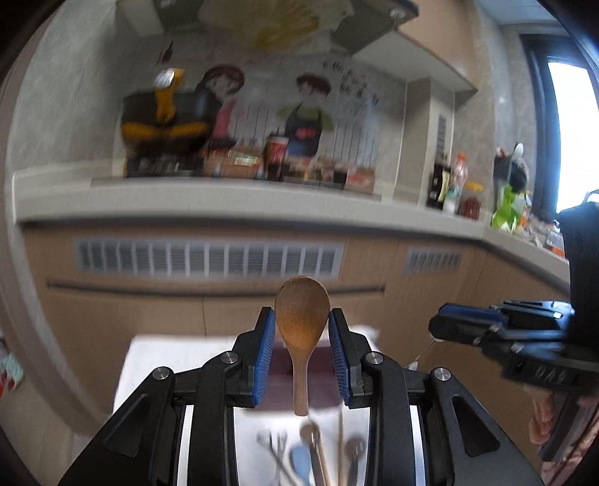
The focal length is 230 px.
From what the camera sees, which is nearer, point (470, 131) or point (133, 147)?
point (133, 147)

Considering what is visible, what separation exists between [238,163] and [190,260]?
60.6 centimetres

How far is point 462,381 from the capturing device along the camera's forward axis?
24.52 inches

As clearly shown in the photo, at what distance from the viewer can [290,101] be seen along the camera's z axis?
817 millimetres

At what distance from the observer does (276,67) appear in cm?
74.0

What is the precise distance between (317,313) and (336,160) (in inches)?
37.98

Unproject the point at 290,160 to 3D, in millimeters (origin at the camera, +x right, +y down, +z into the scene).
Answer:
(-43, -390, 916)

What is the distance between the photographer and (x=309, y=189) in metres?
0.39

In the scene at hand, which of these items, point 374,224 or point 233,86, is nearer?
point 374,224

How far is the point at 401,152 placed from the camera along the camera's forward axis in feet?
3.40

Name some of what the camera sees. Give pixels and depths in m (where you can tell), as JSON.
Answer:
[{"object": "bright window", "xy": [573, 135]}, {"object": "brown wooden spoon", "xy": [301, 322], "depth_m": 0.133}, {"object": "kitchen counter", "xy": [225, 202], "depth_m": 0.351}, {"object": "light blue spoon", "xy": [301, 462]}, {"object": "red cup", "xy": [276, 157], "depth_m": 0.822}, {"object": "fork", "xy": [279, 449], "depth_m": 0.246}]

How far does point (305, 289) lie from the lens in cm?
14.2

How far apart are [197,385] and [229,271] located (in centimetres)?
37.4

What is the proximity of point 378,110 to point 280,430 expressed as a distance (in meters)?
1.25

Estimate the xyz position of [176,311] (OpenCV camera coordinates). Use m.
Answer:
(-0.257, 0.123, 0.417)

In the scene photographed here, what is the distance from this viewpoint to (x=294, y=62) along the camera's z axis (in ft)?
2.45

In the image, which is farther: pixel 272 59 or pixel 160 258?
pixel 272 59

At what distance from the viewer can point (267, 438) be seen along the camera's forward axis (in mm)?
262
